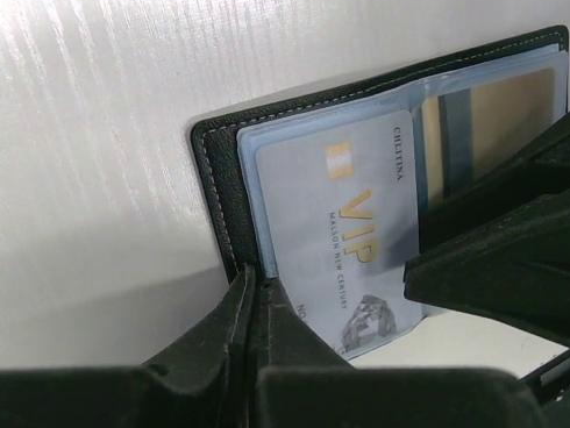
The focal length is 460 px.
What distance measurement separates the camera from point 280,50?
13.8 cm

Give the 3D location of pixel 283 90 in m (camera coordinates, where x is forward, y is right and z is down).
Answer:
(0.141, -0.001, -0.038)

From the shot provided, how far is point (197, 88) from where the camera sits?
0.428 feet

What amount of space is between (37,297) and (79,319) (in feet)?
0.044

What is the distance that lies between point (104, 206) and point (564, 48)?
18.2 cm

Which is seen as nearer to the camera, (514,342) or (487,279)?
(487,279)

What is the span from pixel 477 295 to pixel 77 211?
121 millimetres

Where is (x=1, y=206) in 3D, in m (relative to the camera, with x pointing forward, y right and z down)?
(0.117, -0.073, -0.002)

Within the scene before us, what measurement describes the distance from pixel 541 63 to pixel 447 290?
97 millimetres

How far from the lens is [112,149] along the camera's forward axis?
12.5cm

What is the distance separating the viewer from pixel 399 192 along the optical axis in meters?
0.158

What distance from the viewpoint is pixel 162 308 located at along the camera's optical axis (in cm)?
14.3

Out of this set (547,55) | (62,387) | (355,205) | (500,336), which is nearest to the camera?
(62,387)

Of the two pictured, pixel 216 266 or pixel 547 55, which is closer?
pixel 216 266

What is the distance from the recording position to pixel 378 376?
0.033m

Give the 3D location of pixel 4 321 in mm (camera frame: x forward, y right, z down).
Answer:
(124, -78, 30)

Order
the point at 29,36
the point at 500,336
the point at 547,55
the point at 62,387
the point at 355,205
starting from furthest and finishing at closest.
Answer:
the point at 500,336 > the point at 547,55 > the point at 355,205 > the point at 29,36 > the point at 62,387

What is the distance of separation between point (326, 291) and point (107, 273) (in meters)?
0.072

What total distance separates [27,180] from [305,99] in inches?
3.23

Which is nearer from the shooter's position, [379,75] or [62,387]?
[62,387]

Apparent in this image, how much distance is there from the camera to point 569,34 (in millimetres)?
188

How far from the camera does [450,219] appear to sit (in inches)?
6.38

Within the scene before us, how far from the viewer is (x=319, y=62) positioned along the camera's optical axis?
144 millimetres
